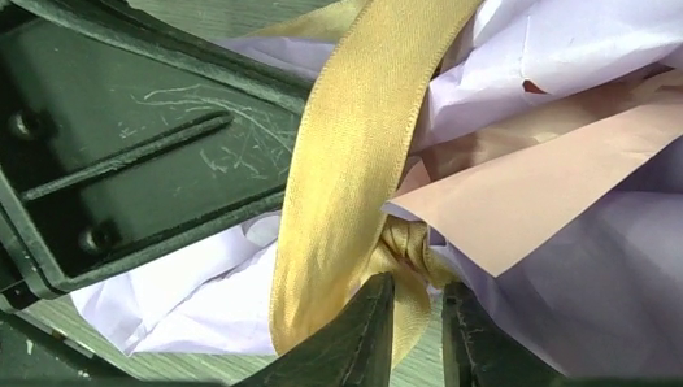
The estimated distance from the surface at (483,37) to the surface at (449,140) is 2.5 centimetres.
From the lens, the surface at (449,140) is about 13.5 centimetres away.
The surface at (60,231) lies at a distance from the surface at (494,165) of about 10.2 centimetres.
